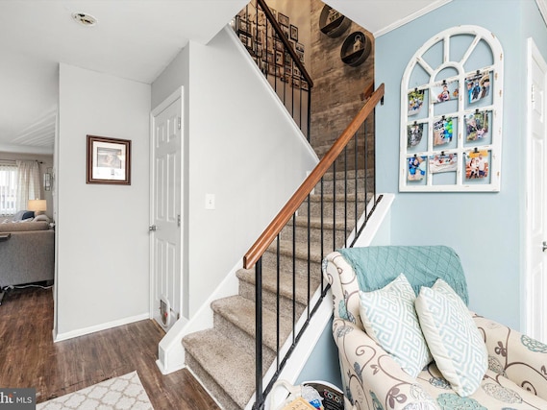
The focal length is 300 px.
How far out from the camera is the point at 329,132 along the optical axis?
12.3 ft

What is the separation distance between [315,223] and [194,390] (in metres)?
1.41

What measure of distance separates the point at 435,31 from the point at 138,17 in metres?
1.87

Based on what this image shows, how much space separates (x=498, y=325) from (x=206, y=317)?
1.84 m

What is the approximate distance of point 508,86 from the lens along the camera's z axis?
5.05 ft

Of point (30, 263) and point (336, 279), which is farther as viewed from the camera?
point (30, 263)

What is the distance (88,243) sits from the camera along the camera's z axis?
2767 mm

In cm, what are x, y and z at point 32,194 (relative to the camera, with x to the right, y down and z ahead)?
(-613, -27, 780)

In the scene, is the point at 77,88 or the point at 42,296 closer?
the point at 77,88

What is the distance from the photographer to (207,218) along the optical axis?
2.39 meters

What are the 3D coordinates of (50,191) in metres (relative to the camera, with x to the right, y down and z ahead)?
(-5.79, -0.35, 7.96)

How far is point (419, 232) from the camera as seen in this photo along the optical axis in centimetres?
189

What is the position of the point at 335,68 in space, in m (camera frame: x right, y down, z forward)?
(0.75, -1.64, 3.65)

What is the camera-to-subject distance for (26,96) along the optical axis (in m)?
3.63

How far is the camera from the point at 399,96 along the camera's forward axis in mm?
1976

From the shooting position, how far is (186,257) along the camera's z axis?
2.33m

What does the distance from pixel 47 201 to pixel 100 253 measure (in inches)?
268

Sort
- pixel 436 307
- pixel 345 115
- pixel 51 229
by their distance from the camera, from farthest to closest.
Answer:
pixel 51 229 > pixel 345 115 > pixel 436 307

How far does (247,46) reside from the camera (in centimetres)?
303

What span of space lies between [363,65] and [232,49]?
61.3 inches

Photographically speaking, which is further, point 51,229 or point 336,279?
point 51,229

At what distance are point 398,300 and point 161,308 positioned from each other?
2.24 meters

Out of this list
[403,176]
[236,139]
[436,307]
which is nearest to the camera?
[436,307]
